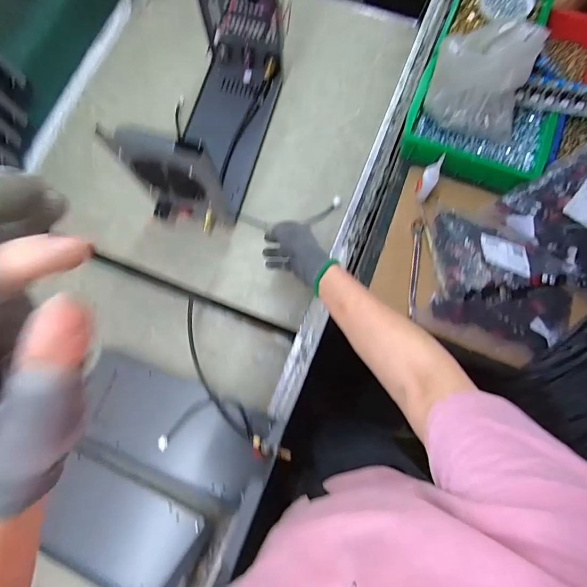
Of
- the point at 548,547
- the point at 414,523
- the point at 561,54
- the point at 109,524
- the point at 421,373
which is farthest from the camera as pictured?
the point at 561,54

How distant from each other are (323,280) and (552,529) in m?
0.343

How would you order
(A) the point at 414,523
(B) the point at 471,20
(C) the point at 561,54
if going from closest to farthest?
(A) the point at 414,523 → (B) the point at 471,20 → (C) the point at 561,54

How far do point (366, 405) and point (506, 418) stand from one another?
31.8cm

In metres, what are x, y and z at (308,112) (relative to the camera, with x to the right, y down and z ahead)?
(0.032, -0.382, 0.765)

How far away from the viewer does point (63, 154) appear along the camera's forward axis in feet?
2.484

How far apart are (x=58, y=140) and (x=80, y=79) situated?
0.499 ft

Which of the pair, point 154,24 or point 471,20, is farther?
point 154,24

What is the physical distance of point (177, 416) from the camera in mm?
615

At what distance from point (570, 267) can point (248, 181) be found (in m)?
0.609

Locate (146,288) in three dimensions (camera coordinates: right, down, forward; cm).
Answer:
(-27.5, -0.9, 67.8)

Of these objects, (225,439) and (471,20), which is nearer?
(225,439)

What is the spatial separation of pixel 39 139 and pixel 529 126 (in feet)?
3.245

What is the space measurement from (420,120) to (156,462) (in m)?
0.786

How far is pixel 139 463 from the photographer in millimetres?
600

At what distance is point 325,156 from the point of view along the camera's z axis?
749mm

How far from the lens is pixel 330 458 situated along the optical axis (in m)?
0.574

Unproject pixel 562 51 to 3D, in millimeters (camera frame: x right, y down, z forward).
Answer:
(616, -555, 830)

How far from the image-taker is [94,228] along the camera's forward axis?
2.337 ft

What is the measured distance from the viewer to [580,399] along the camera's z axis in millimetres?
692

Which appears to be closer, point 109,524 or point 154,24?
point 109,524

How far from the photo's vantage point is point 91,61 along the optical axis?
2.629 feet

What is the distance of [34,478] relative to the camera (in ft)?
0.552
